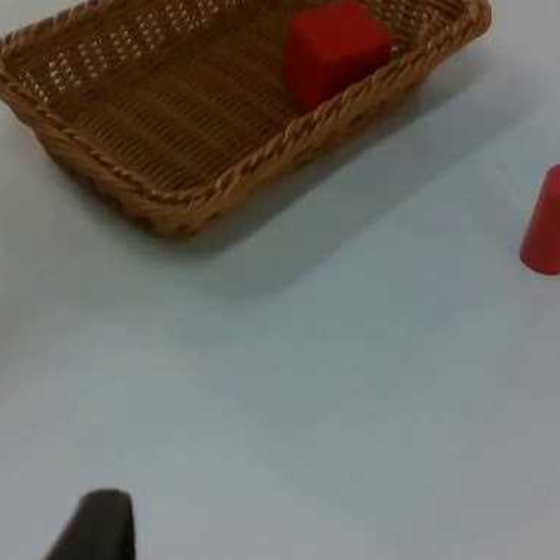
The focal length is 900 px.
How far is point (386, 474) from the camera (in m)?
0.43
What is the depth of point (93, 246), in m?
0.54
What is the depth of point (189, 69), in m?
0.64
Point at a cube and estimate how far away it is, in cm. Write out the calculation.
Location: (337, 54)
Opposite edges: (282, 76), (375, 18)
Span in the image = sqrt((375 - 282)^2 + (76 - 18)^2) = 110 px
Actual span: about 6.9 cm
Distance from the camera = focal length * actual span / span in the image = 900 * 6.9 / 110 = 56.5 cm
